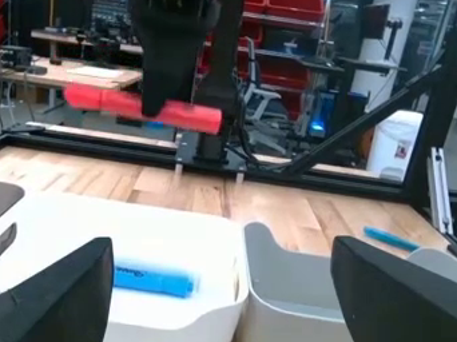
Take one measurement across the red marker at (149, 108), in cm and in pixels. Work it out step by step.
Actual size ≈ 12.0 cm
Edge pixels: (64, 92), (220, 122)
Size in pixels = sqrt((220 - 64)^2 + (122 - 92)^2) = 159 px
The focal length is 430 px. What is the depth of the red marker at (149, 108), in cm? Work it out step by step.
Depth = focal length * actual size / size in pixels = 430 * 12.0 / 159 = 32.5 cm
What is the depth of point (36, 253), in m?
0.37
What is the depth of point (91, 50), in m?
3.24
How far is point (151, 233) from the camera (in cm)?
39.0
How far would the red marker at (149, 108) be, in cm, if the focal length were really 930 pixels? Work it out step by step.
Depth = focal length * actual size / size in pixels = 930 * 12.0 / 159 = 70.2 cm
